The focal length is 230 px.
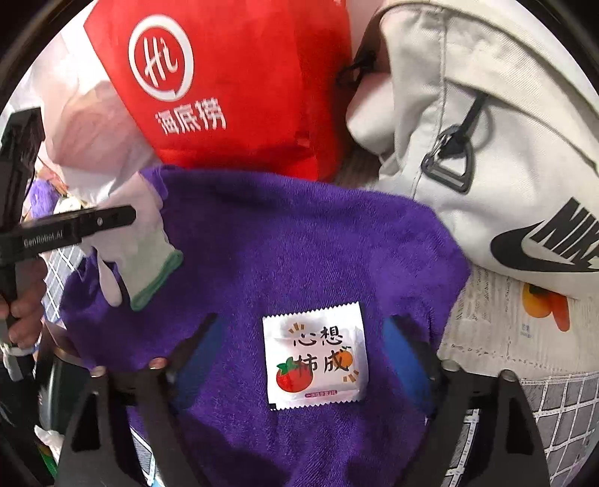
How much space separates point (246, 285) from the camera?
165 mm

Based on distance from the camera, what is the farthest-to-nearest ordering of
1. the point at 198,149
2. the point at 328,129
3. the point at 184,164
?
the point at 184,164 > the point at 198,149 > the point at 328,129

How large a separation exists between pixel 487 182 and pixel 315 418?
0.168 meters

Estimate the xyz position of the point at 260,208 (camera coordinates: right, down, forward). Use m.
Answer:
(-0.038, -0.040, 0.191)

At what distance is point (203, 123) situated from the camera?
15.6 centimetres

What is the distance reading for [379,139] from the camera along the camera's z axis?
142 mm

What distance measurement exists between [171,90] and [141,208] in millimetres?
122

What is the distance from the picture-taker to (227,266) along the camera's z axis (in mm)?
176

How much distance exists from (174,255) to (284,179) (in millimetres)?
114

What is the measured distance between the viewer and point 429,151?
0.378ft

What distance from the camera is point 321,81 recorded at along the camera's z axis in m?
0.123

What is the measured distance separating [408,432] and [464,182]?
140mm

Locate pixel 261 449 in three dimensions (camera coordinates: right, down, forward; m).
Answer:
(-0.026, 0.118, 0.101)

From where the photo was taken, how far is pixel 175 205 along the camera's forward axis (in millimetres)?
219

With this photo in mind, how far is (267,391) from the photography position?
12.3 centimetres

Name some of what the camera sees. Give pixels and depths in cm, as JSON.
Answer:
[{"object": "cream Nike bag", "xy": [487, 150], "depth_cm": 8.8}]

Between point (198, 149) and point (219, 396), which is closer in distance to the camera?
point (219, 396)

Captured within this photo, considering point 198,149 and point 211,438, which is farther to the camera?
point 198,149
